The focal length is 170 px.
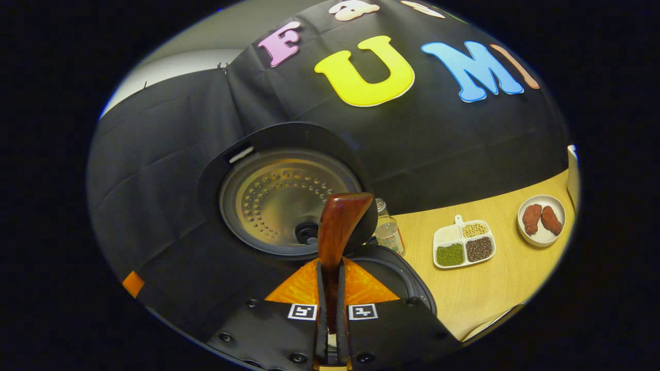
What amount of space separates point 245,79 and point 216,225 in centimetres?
94.5

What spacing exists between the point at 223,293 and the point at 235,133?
3.117 feet

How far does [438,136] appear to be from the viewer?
464 mm

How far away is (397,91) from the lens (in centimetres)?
43.8

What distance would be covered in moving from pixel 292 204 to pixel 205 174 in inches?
4.70

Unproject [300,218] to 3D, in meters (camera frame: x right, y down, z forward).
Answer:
(-0.044, 0.048, 0.225)

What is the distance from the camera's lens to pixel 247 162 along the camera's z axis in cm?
15.4

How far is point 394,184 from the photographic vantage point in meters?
0.62

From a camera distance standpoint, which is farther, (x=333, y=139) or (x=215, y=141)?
(x=215, y=141)

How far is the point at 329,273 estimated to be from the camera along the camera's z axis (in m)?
0.11

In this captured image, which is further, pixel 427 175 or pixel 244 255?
pixel 244 255

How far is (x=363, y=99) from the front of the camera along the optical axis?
0.50 metres

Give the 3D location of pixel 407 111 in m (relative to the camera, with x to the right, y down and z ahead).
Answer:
(0.261, -0.308, 0.472)

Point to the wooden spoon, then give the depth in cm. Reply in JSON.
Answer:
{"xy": [337, 227], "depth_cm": 10.1}

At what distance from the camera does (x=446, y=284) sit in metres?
0.23

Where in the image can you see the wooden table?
(495, 288)

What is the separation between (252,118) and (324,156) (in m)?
0.80

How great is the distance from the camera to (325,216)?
0.10 m

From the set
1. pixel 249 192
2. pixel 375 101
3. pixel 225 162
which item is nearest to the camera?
pixel 225 162

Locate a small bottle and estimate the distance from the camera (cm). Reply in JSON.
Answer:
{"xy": [388, 232], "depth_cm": 35.4}
